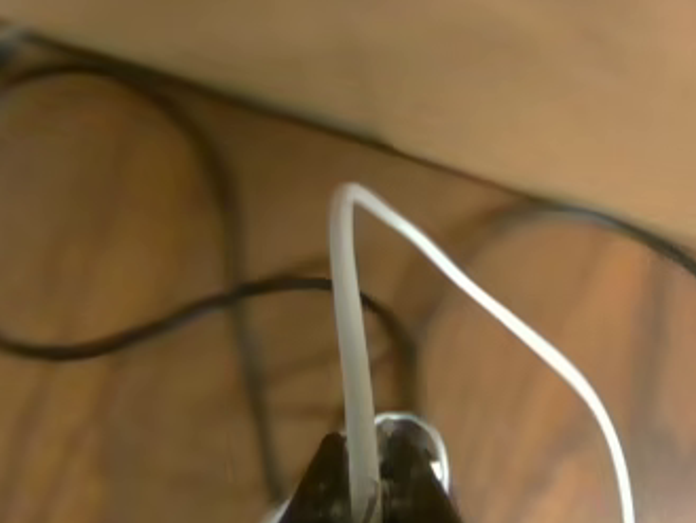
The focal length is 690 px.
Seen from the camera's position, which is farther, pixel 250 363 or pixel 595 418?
pixel 250 363

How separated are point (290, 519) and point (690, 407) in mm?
234

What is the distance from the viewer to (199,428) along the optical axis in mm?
298

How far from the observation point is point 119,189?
324 millimetres

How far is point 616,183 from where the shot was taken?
0.23 meters

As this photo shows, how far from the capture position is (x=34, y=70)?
34.4cm

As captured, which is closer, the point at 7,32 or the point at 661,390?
the point at 661,390

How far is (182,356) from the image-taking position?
0.30m

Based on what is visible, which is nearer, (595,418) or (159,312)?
(595,418)

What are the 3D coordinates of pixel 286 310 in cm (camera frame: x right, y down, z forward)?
(-2.6, 2.1, 29.9)

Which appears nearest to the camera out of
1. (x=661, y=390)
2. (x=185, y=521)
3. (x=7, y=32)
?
(x=661, y=390)

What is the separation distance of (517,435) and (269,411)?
103mm

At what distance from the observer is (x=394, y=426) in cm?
28.0

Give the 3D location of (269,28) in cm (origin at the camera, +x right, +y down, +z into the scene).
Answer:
(-2.5, -7.3, 21.6)

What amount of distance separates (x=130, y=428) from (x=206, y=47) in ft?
0.55

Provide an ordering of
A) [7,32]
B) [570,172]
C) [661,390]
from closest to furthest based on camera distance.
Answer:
[570,172], [661,390], [7,32]

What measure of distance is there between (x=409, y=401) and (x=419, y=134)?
0.354ft

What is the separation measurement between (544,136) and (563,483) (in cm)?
13.8

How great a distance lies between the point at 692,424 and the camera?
0.26m

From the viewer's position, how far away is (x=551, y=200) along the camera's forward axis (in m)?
0.28

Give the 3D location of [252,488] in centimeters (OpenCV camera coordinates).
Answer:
(-4.0, 9.5, 28.9)

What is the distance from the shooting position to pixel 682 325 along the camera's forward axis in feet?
0.88

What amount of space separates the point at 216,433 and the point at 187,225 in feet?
0.31
